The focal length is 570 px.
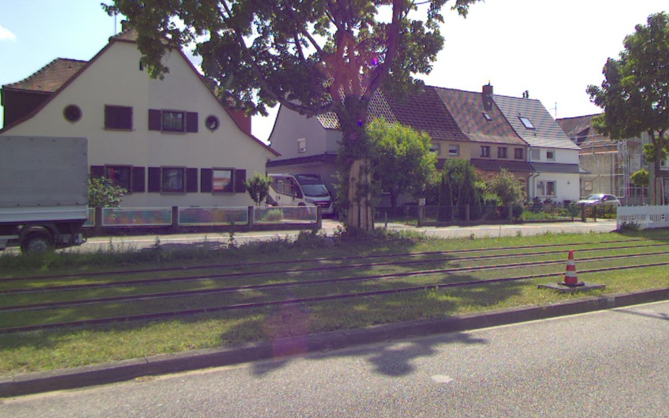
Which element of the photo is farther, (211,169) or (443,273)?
(211,169)

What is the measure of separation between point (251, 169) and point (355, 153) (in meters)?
13.9

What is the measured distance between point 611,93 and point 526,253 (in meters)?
15.1

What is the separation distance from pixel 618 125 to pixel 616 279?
20953mm

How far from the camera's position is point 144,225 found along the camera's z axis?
22.0 m

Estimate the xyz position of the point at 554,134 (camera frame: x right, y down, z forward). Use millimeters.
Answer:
(19784, -6502, 50292)

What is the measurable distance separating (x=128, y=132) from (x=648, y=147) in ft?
85.0

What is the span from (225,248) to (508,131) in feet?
126

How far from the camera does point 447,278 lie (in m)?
10.2

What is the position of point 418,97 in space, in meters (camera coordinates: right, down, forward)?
(6.80, -8.67, 45.13)

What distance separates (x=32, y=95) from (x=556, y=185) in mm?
40481

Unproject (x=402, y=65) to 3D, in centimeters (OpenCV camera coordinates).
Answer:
(227, -461, 1872)

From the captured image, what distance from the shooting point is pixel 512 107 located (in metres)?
50.7

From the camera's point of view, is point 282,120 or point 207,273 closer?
point 207,273

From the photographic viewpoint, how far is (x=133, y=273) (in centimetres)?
1081

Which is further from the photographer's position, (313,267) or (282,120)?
(282,120)

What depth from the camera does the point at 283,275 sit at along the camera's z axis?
406 inches

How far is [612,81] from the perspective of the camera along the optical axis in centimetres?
2572

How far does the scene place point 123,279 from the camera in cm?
985

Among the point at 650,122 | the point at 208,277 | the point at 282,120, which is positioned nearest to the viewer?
the point at 208,277

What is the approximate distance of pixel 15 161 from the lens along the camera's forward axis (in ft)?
42.5

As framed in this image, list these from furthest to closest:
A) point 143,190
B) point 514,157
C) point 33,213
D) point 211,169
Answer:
point 514,157 → point 211,169 → point 143,190 → point 33,213

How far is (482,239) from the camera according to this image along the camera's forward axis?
17.5 metres
